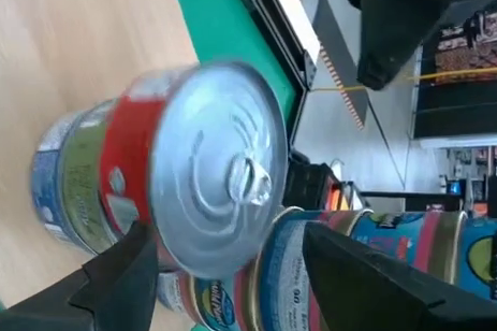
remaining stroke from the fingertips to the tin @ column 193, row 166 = 0.02m
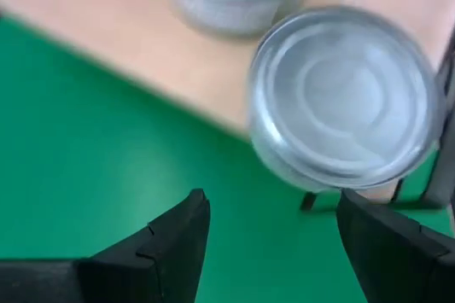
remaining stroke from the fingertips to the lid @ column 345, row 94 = 0.03m
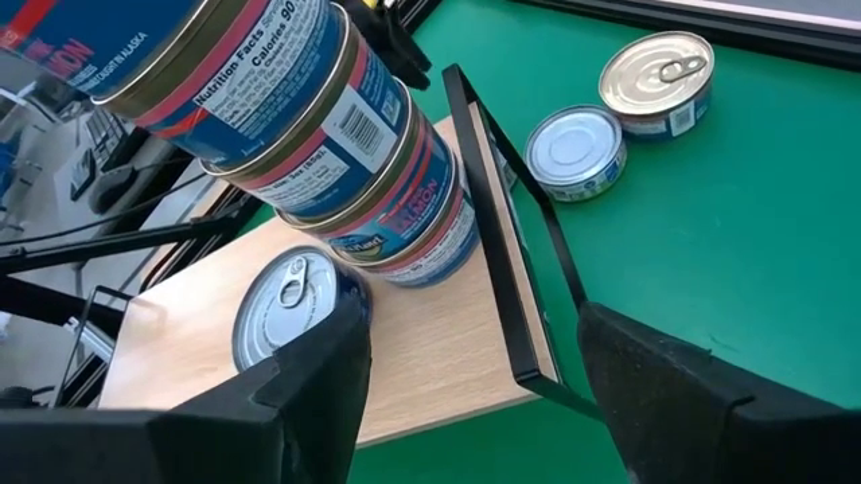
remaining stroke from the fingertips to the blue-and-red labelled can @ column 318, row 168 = 0.07m
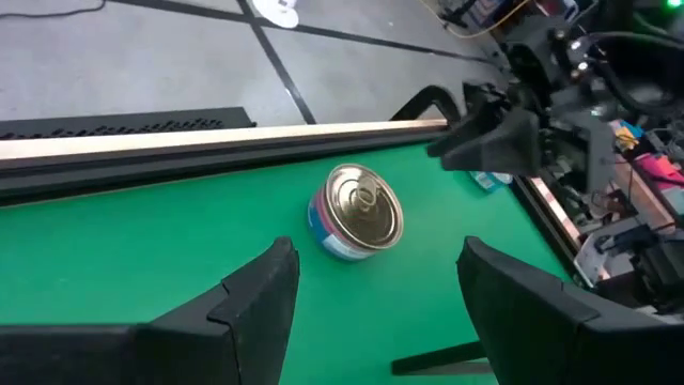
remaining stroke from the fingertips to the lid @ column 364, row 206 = 0.20m
